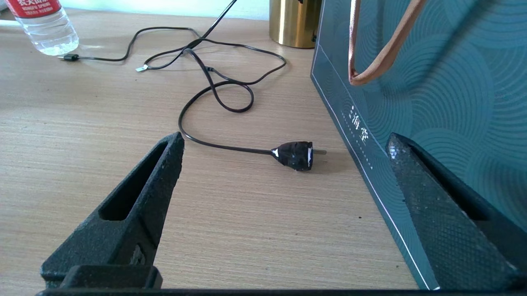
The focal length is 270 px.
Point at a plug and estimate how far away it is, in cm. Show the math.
Pixel: (293, 153)
Edge pixels: (298, 141), (298, 170)
Apparent span = 170 - 141 = 29 px
Actual span ≈ 3.1 cm
Depth = focal length × actual span / apparent span = 270 × 3.1 / 29 = 28.9 cm
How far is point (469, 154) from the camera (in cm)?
15.0
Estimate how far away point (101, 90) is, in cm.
38.9
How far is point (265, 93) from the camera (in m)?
0.381
